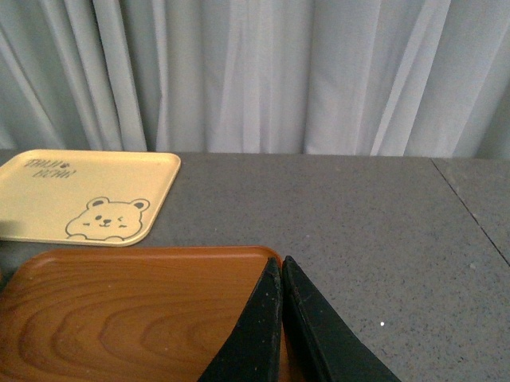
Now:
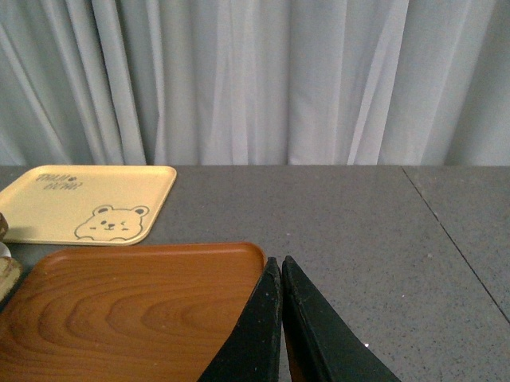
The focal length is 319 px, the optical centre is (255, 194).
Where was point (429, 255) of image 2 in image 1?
[472, 266]
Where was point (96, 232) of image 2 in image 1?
[89, 229]
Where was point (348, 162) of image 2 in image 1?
[372, 153]
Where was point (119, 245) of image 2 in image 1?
[115, 246]
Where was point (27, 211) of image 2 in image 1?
[13, 202]
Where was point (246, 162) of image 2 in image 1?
[258, 150]
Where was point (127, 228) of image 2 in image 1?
[125, 225]
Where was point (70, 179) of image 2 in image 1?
[62, 166]
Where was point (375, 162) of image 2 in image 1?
[402, 153]
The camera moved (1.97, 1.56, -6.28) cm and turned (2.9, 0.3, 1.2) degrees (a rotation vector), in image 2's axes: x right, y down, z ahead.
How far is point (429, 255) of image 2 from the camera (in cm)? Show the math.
Match in image 1: (472, 266)
Lens distortion: small
Corrected for the turn = (472, 266) rotated by (-2.9, -0.3, -1.2) degrees = (474, 278)
Shift in x = 474 - 429 = 45 px
Pixels from centre = 474 - 255 = 219 px
Depth = (focal length * move right - pixels from centre * move ahead) / shift = (319 * 1.97 - 219 * (-6.28)) / 45 = (628.43 - (-1375.32)) / 45 = 2003.75 / 45 = 44.5 cm
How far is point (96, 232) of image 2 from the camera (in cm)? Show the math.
Match in image 1: (89, 229)
Lens distortion: small
Corrected for the turn = (89, 229) rotated by (-2.9, -0.3, -1.2) degrees = (87, 249)
Shift in y = 249 - 232 = 17 px
Pixels from centre = 249 - 194 = 55 px
Depth = (focal length * move down - pixels from centre * move ahead) / shift = (319 * 1.56 - 55 * (-6.28)) / 17 = (497.64 - (-345.4)) / 17 = 843.04 / 17 = 49.6 cm
